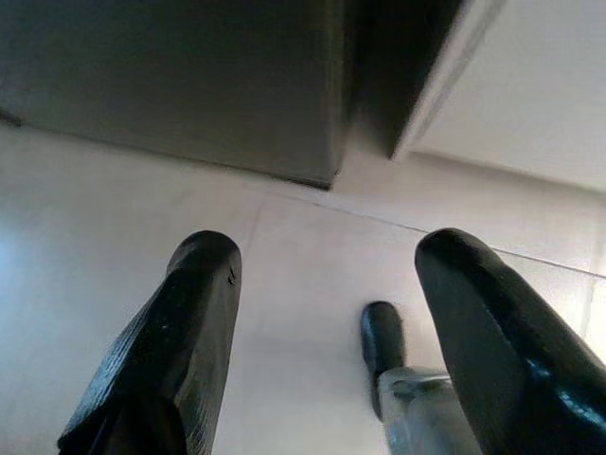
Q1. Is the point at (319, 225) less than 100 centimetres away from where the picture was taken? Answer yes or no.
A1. yes

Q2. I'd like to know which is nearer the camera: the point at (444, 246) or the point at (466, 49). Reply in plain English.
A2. The point at (444, 246) is in front.

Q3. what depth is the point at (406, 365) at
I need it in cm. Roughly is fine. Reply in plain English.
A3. The point at (406, 365) sits about 62 centimetres away.

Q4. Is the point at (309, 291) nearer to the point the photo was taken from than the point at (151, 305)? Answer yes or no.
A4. no

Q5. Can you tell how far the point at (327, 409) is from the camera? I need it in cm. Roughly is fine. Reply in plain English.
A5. I'd say 62 centimetres.

